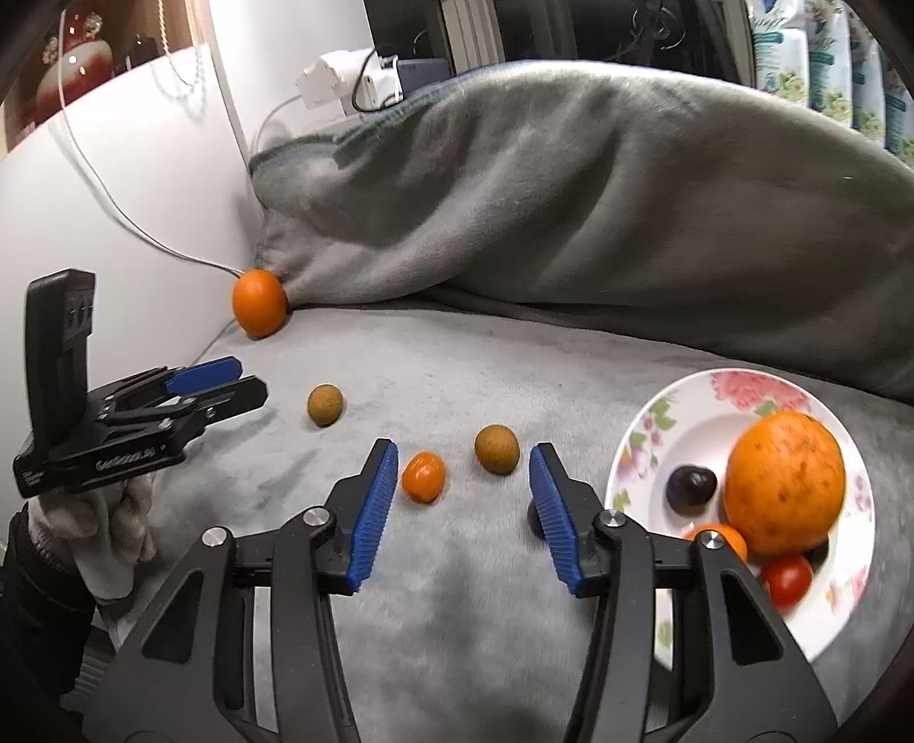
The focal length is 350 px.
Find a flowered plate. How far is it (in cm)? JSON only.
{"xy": [737, 395], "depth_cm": 16.3}
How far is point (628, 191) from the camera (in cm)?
17.6
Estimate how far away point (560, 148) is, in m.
0.181
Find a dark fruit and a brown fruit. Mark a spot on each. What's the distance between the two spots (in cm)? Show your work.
Dark fruit: at (692, 487), depth ≈ 13.5 cm
Brown fruit: at (497, 449), depth ≈ 18.3 cm
Offset across the image ≈ 9.3 cm
Depth offset = 18.3 − 13.5 = 4.8 cm
Total distance = √(offset across the image² + depth offset²) = √(9.3² + 4.8²) = 10.5 cm
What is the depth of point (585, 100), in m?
0.157
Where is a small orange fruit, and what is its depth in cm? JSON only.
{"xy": [424, 476], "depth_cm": 18.0}
